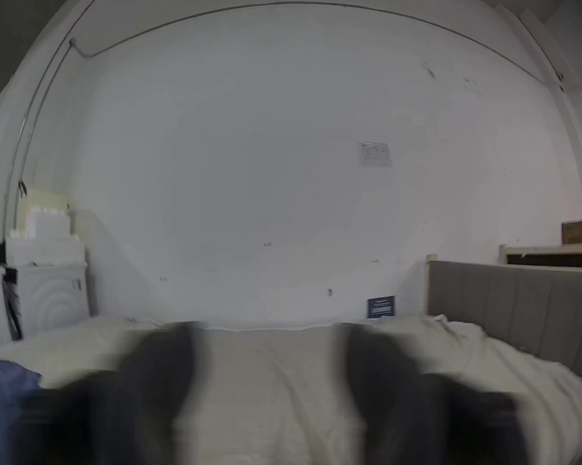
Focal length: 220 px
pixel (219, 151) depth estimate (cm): 124
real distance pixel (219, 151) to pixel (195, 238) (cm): 54
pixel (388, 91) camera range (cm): 130
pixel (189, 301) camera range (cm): 117
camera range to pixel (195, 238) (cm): 120
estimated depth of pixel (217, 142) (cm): 124
